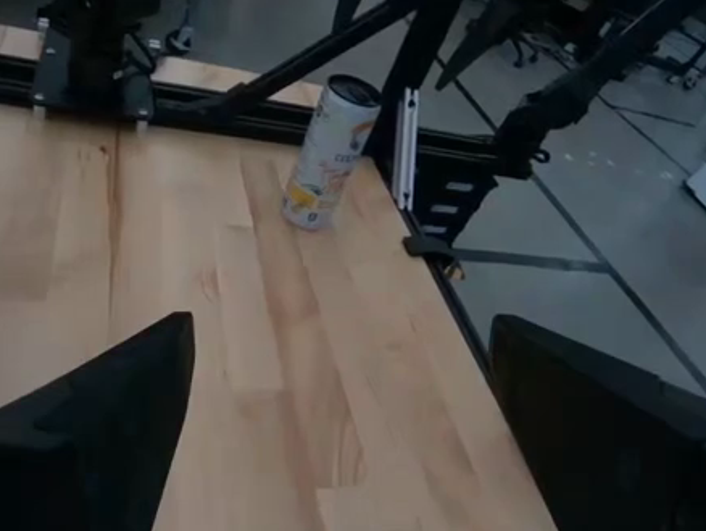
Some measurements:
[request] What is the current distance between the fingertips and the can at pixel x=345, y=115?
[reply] 39.1 cm
